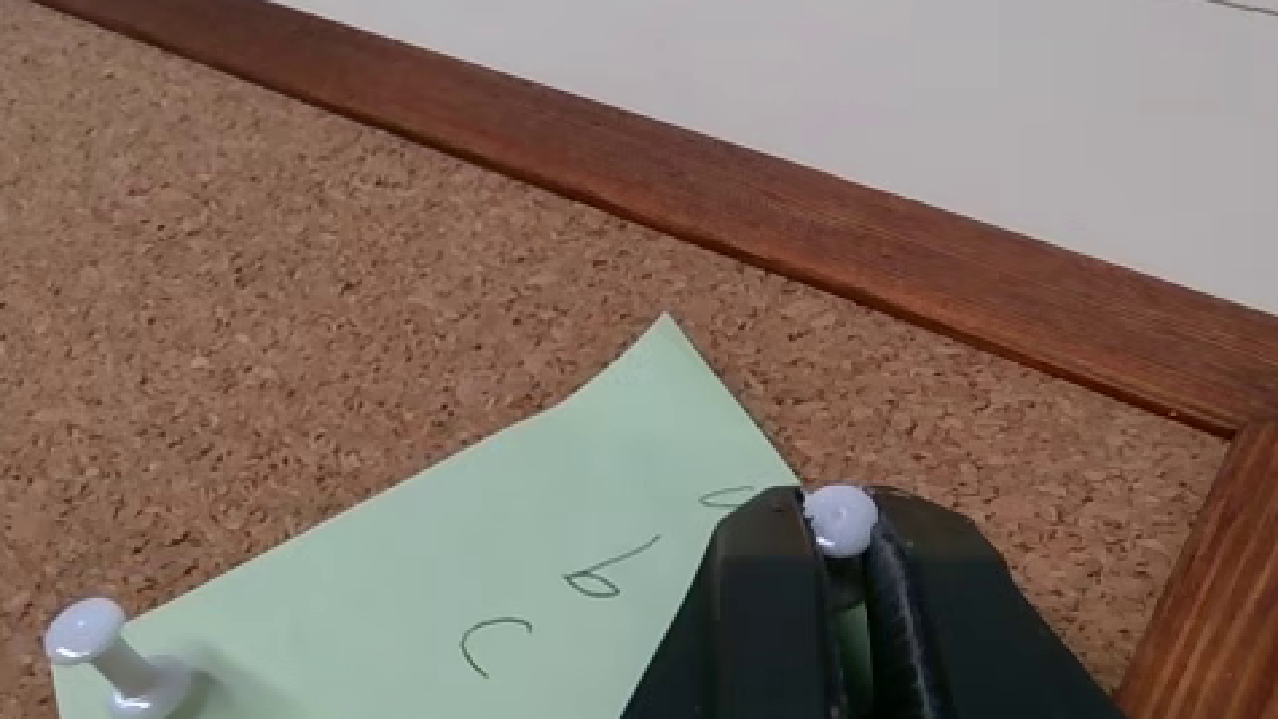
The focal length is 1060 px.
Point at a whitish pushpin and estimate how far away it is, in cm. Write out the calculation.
Location: (151, 688)
Endpoints: (62, 612), (171, 711)
Apparent span = √((171 − 62)² + (711 − 612)²) = 147 px
Actual span ≈ 1.4 cm
Distance = focal length × actual span / apparent span = 1060 × 1.4 / 147 = 10.1 cm
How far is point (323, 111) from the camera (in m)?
0.169
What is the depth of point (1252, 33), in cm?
18.6
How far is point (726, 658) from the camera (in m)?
0.071
